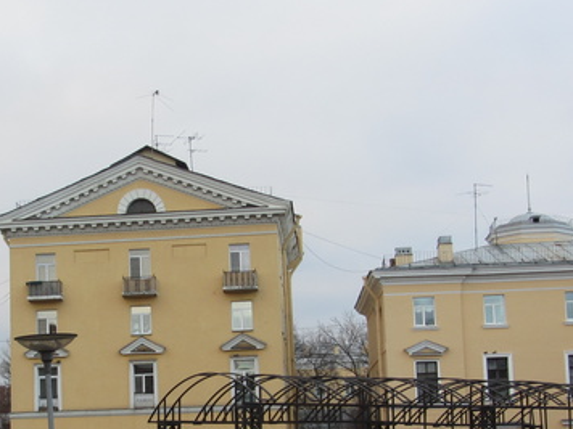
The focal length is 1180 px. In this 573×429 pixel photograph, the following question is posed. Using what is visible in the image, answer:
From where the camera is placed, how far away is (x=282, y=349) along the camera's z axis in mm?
51595

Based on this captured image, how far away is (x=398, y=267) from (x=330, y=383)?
133 feet

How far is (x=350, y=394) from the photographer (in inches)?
549

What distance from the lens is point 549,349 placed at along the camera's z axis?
53.5m

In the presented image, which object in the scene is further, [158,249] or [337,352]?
[337,352]

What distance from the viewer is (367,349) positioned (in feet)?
214

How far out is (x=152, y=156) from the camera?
54579 millimetres

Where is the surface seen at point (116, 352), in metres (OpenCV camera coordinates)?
(-7.44, 6.06, 51.10)

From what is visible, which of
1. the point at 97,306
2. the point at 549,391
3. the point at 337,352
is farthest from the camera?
the point at 337,352

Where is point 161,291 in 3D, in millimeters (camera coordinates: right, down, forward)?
(-5452, 3370, 51342)

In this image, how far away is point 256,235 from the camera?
52040 millimetres

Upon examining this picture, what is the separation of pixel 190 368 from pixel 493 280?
1417 cm

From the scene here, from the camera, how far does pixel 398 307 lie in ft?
176

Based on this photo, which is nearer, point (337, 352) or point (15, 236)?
point (15, 236)

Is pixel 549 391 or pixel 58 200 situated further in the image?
pixel 58 200

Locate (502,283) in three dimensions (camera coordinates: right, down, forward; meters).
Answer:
(9.61, 3.15, 53.93)

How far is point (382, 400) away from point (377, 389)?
0.45m

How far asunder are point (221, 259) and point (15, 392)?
36.5ft

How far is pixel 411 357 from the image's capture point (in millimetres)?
53004

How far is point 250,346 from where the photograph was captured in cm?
5102

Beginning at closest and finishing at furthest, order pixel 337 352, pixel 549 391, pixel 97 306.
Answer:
pixel 549 391 → pixel 97 306 → pixel 337 352

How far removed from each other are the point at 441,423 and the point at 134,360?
37.8m

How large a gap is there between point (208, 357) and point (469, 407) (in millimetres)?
37515
